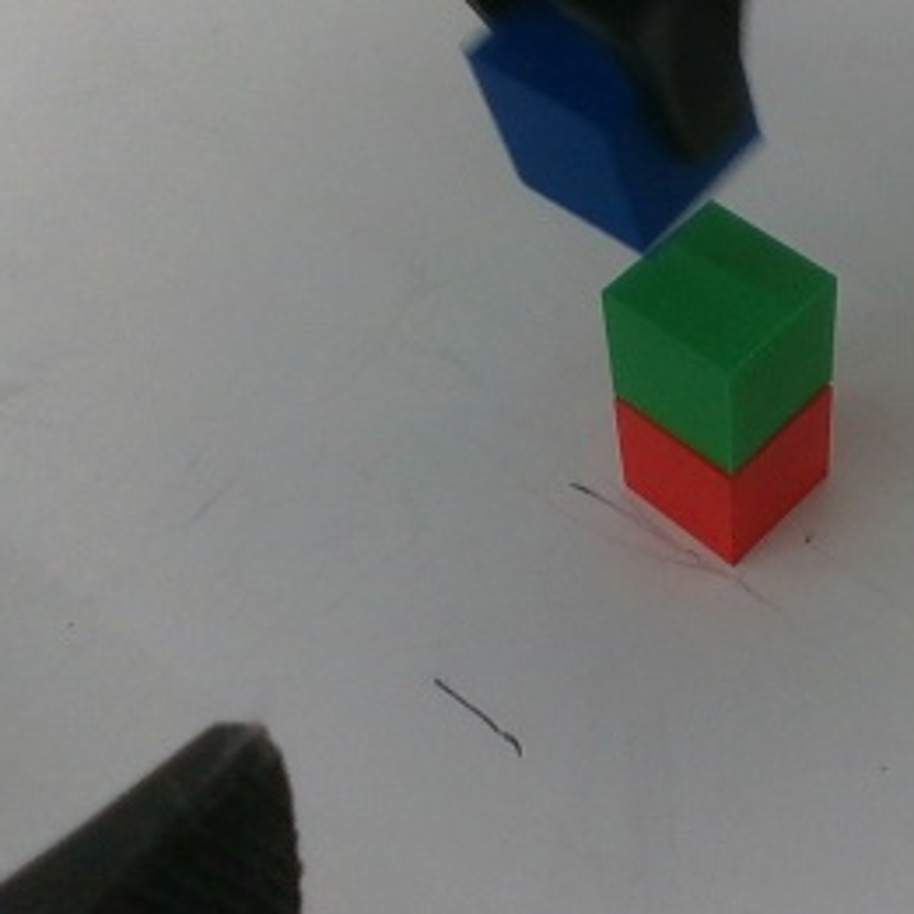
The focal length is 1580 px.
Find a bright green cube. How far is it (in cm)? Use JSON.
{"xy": [719, 306], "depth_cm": 45.0}
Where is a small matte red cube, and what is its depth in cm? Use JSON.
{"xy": [730, 509], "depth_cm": 49.7}
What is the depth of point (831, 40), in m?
0.687
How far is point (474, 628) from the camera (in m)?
0.516
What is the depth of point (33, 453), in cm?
56.8
